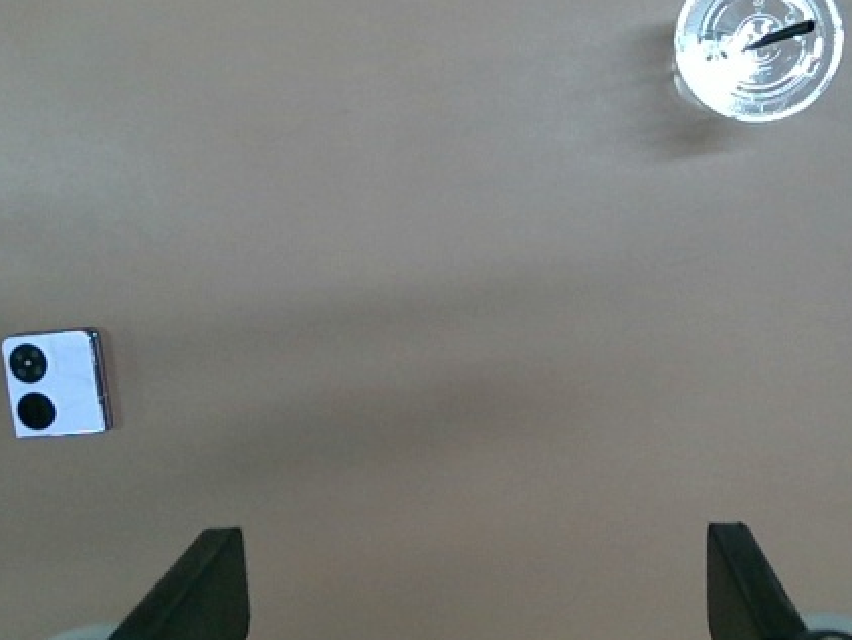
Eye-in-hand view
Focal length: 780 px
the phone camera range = 62.4 centimetres
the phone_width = 8.0 centimetres
